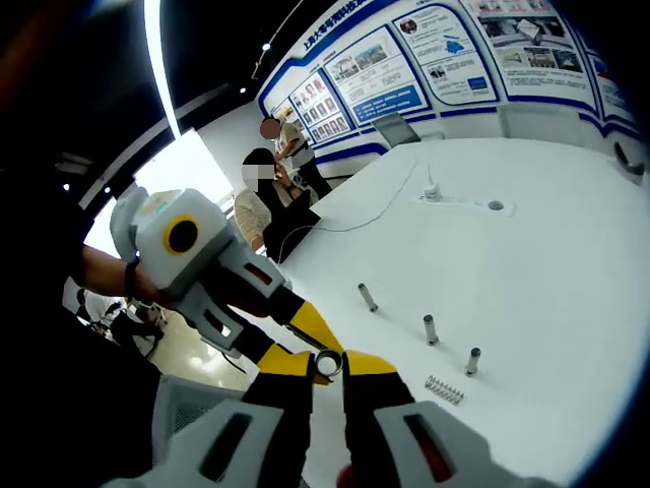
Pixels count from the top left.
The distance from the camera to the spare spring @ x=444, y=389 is 17.9 cm.
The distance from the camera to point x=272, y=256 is 62.3 cm.
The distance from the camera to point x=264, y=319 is 44.9 cm.
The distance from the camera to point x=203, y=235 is 12.7 cm.
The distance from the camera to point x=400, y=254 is 40.6 cm.
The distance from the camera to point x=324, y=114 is 280.8 cm.
